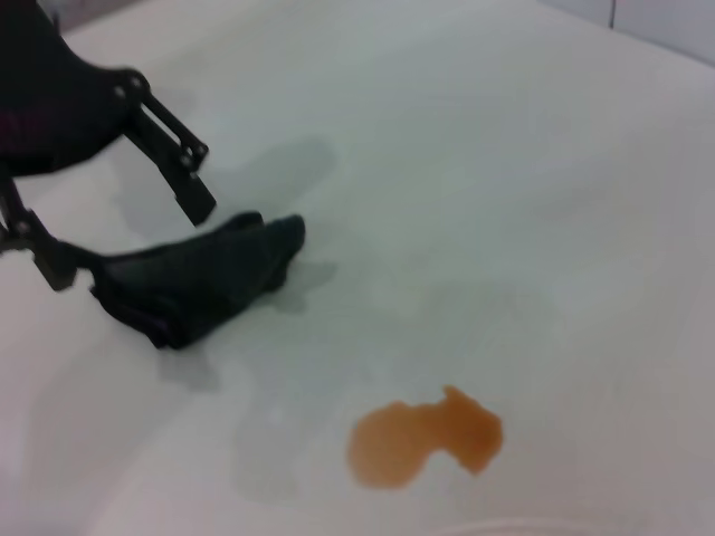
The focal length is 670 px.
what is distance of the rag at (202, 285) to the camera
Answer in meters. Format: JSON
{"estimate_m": 0.378}
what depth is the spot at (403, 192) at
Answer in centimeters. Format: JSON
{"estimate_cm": 45.2}
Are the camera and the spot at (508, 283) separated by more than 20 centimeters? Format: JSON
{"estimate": true}
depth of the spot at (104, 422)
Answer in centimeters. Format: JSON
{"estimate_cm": 35.2}
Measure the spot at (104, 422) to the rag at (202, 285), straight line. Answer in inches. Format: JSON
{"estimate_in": 3.4}
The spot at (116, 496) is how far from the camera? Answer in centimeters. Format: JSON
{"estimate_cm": 32.2}
